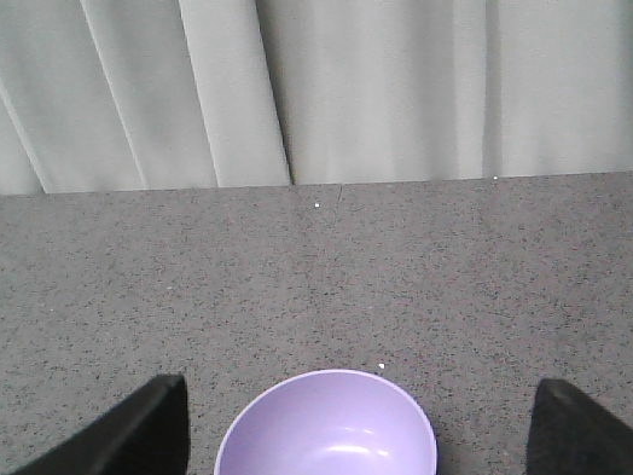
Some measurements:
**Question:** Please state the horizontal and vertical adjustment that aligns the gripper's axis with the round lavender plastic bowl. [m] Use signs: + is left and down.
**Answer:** 0.024, 0.199

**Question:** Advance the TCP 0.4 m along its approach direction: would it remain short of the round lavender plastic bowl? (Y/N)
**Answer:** N

